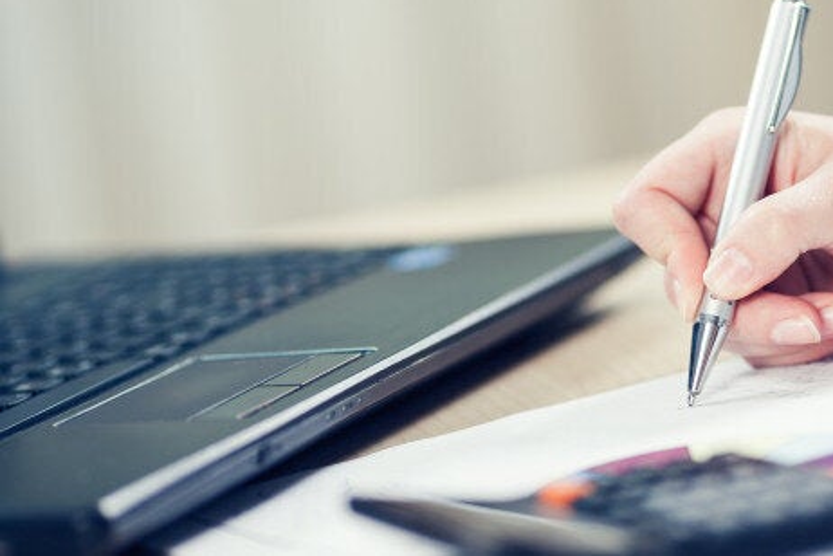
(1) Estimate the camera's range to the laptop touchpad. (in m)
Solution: about 0.512 m
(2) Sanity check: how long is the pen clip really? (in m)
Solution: about 0.039 m
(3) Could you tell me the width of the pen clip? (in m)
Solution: about 0.005 m
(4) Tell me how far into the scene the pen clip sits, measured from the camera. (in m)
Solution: about 0.537 m
